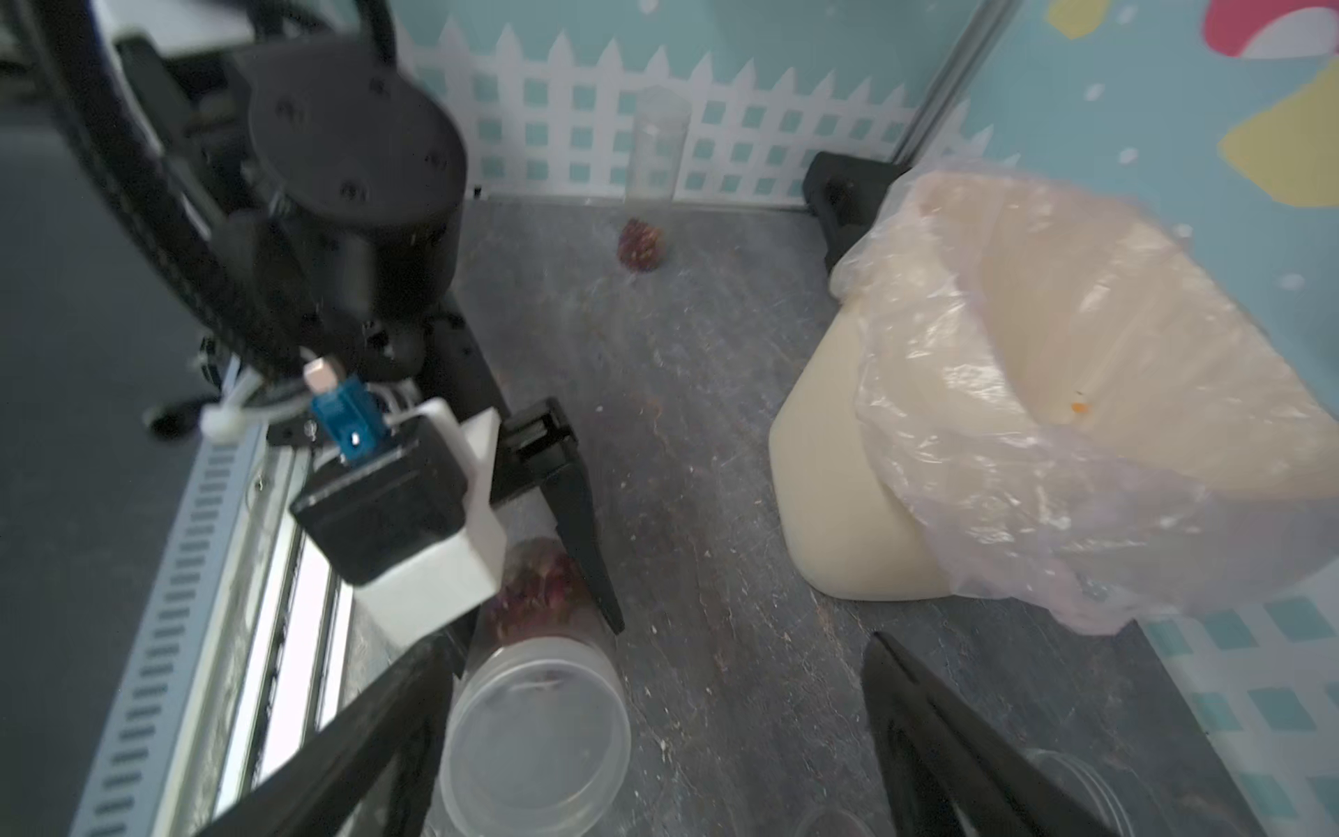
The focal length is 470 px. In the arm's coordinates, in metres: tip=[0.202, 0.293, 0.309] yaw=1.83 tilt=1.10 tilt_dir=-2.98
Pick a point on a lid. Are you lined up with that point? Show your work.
Lid: at (537, 727)
Where the gripper would land, going straight down: (622, 703)
Error right in the image ~ -0.024 m
Error up in the image ~ -0.007 m
Image right, in the arm's axes = (cos(yaw), sin(yaw)) = (cos(1.83), sin(1.83)) = (-0.256, 0.967)
Image up, in the arm's axes = (-sin(yaw), cos(yaw)) = (-0.967, -0.256)
Move = error right * image right + error up * image up = -0.024 * (-0.256, 0.967) + (-0.007) * (-0.967, -0.256) = (0.013, -0.021) m
New position = tip + move = (0.202, 0.293) + (0.013, -0.021) = (0.215, 0.272) m
Distance to move = sqrt(0.013**2 + (-0.021)**2) = 0.025 m
Lined up (within 0.02 m)? 0.025 >= 0.02, so no
